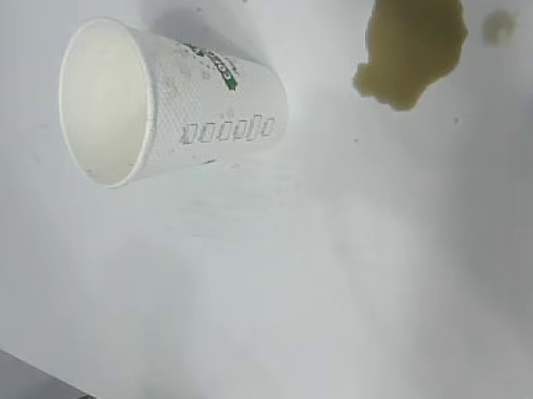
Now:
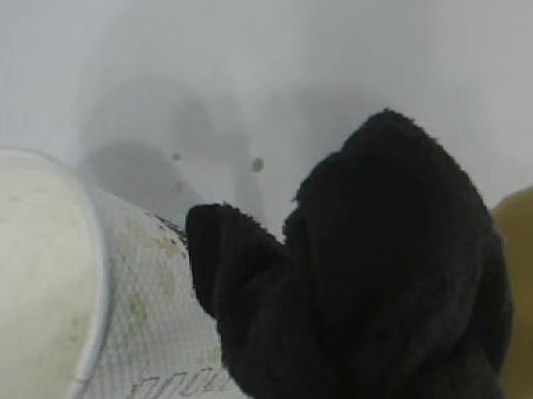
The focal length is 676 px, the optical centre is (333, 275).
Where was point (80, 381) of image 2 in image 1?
[150, 119]
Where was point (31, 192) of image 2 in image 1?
[109, 43]
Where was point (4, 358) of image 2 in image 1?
[127, 141]
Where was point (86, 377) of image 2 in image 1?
[153, 117]
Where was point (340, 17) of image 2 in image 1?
out of view
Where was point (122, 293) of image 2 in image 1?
[159, 77]
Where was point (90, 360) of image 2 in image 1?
[153, 111]
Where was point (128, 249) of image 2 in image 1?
[157, 55]
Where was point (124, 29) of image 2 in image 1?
out of view
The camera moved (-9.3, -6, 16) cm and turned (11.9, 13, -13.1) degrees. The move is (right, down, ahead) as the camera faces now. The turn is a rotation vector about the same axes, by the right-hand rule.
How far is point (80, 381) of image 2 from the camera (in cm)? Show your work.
Match in image 1: (150, 119)
Lens distortion: small
Without the rotation = (150, 119) rotated by (-11.9, -13, 13.1) degrees = (10, 197)
Shift in y = 197 - 381 = -184 px
Pixels from centre = 197 - 275 = -78 px
Depth = (focal length * move down - pixels from centre * move ahead) / shift = (676 * (-6) - (-78) * 16) / (-184) = (-4056 - (-1248)) / (-184) = -2808 / (-184) = 15.3 cm
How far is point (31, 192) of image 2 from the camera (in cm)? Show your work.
Match in image 1: (109, 43)
Lens distortion: small
Without the rotation = (109, 43) rotated by (-11.9, -13, 13.1) degrees = (-10, 113)
Shift in y = 113 - 192 = -79 px
Pixels from centre = 113 - 275 = -162 px
Depth = (focal length * move down - pixels from centre * move ahead) / shift = (676 * (-6) - (-162) * 16) / (-79) = (-4056 - (-2592)) / (-79) = -1464 / (-79) = 18.5 cm
